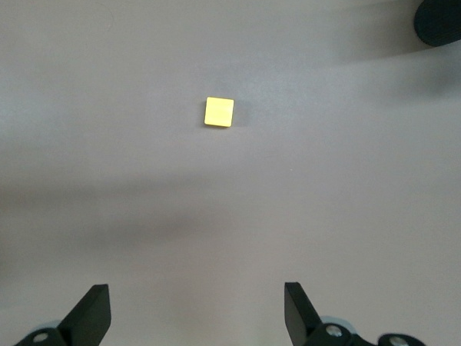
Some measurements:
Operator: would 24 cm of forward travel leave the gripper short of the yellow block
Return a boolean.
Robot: True
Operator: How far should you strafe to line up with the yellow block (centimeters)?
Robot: 1.6 to the right
